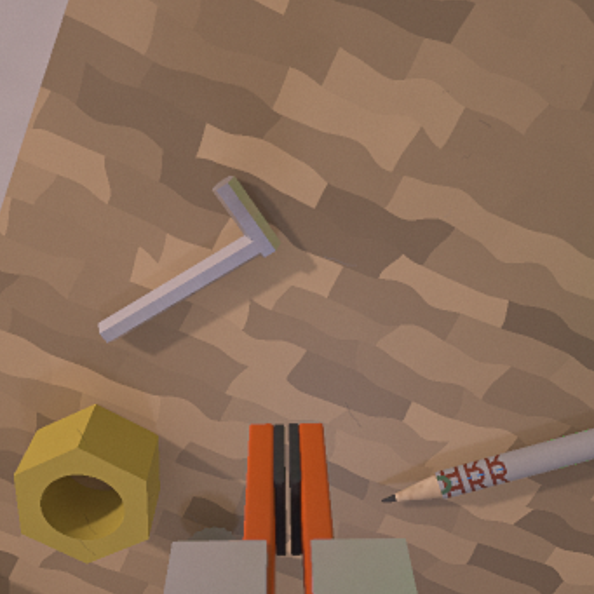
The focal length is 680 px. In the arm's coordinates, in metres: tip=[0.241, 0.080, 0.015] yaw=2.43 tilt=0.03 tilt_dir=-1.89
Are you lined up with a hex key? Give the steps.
Hex key: at (204, 270)
Spot straight below the gripper: (286, 318)
Error right in the picture ≈ -0.023 m
Error up in the picture ≈ 0.019 m
Picture right, in the arm's axes = (cos(yaw), sin(yaw)) = (cos(2.43), sin(2.43)) = (-0.757, 0.653)
Picture up, in the arm's axes = (-sin(yaw), cos(yaw)) = (-0.653, -0.757)
Move = error right × picture right + error up × picture up = -0.023 × (-0.757, 0.653) + 0.019 × (-0.653, -0.757) = (0.005, -0.029) m
Target = tip + move = (0.241, 0.080) + (0.005, -0.029) = (0.246, 0.051) m
Distance to move = √(0.005² + (-0.029)²) = 0.029 m
Lined up (within 0.02 m)? 0.029 ≥ 0.02, so no
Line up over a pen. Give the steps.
Pen: at (584, 446)
Spot straight below the gripper: (286, 318)
Error right in the picture ≈ 0.088 m
Error up in the picture ≈ -0.041 m
Picture right, in the arm's axes = (cos(yaw), sin(yaw)) = (cos(2.43), sin(2.43)) = (-0.757, 0.653)
Picture up, in the arm's axes = (-sin(yaw), cos(yaw)) = (-0.653, -0.757)
Move = error right × picture right + error up × picture up = 0.088 × (-0.757, 0.653) + (-0.041) × (-0.653, -0.757) = (-0.040, 0.089) m
Target = tip + move = (0.241, 0.080) + (-0.040, 0.089) = (0.201, 0.169) m
Distance to move = √((-0.040)² + 0.089²) = 0.098 m
Lined up before moving (within 0.02 m)? 0.098 ≥ 0.02, so no
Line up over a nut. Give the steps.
Nut: at (84, 507)
Spot straight below the gripper: (286, 318)
Error right in the picture ≈ -0.066 m
Error up in the picture ≈ -0.063 m
Picture right, in the arm's axes = (cos(yaw), sin(yaw)) = (cos(2.43), sin(2.43)) = (-0.757, 0.653)
Picture up, in the arm's axes = (-sin(yaw), cos(yaw)) = (-0.653, -0.757)
Move = error right × picture right + error up × picture up = -0.066 × (-0.757, 0.653) + (-0.063) × (-0.653, -0.757) = (0.091, 0.005) m
Target = tip + move = (0.241, 0.080) + (0.091, 0.005) = (0.332, 0.085) m
Distance to move = √(0.091² + 0.005²) = 0.091 m
Lined up before moving (within 0.02 m)? 0.091 ≥ 0.02, so no
